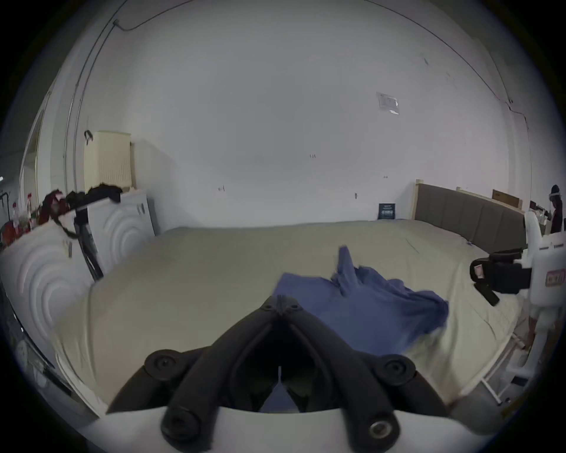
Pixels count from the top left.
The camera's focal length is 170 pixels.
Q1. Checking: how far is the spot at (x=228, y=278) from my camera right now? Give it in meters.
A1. ~0.543 meters

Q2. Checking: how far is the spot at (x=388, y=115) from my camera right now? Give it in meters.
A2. ~0.968 meters

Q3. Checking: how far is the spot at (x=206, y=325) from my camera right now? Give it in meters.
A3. ~0.348 meters

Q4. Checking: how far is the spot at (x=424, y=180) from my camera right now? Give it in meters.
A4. ~1.146 meters

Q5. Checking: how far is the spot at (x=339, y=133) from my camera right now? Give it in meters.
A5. ~1.023 meters

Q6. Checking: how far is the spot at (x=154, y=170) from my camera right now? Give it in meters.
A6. ~1.019 meters

